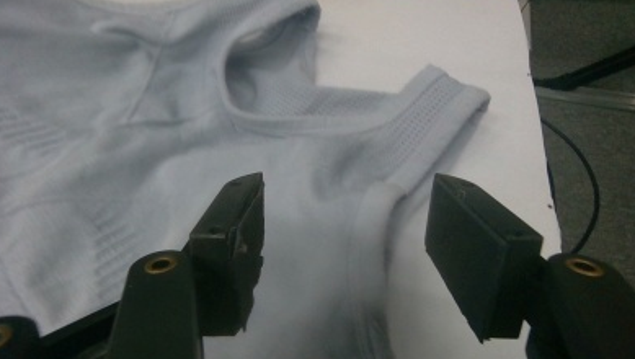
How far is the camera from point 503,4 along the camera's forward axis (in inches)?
13.33

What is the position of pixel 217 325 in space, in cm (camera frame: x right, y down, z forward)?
(-2.0, 3.0, 7.2)

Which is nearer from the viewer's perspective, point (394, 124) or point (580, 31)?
point (394, 124)

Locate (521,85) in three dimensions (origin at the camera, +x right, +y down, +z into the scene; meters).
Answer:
(0.153, -0.070, 0.267)

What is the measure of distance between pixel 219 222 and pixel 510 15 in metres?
0.358

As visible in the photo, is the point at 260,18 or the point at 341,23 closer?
the point at 260,18

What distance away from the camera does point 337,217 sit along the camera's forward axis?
0.166m

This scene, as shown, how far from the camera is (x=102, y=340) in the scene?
0.061 m

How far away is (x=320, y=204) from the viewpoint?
6.72 inches

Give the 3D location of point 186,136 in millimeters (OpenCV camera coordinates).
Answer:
(-76, -25, 205)

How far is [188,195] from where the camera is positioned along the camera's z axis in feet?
0.595

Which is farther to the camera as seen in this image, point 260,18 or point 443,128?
point 260,18

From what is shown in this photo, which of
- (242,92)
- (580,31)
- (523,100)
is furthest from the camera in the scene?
(580,31)

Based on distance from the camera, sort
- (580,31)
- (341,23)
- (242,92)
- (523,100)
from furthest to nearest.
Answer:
1. (580,31)
2. (341,23)
3. (523,100)
4. (242,92)

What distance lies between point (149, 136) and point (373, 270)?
146 millimetres

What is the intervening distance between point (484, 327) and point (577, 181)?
1155 mm

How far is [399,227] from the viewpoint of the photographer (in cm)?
17.4

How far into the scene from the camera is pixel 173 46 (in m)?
0.236

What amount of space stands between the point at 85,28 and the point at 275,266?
8.34 inches

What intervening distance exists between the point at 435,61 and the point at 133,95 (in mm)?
226

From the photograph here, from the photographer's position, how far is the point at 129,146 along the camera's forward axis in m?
0.197

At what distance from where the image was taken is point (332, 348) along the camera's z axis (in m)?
0.124

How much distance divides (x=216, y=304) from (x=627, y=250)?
1127 millimetres
